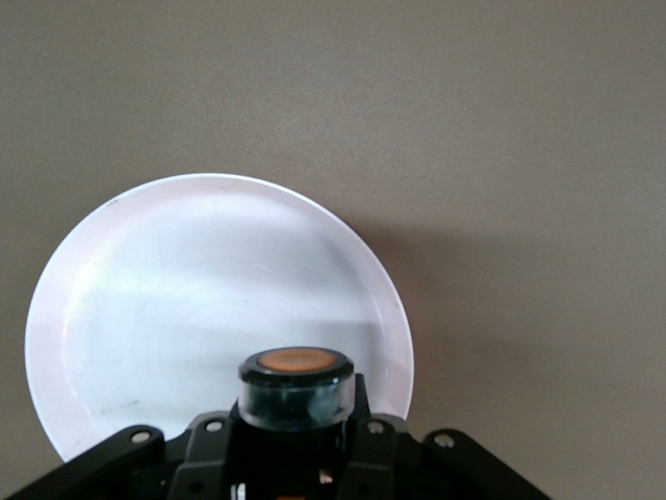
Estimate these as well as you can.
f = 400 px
Between the spot at (130, 173) and the orange switch at (297, 386), which is at greater depth? -> spot at (130, 173)
Check: the spot at (39, 315) nearer than 100 mm to camera? -> no
Let me know the depth of the spot at (310, 171). I need it in millimetres. Digits only. -> 194
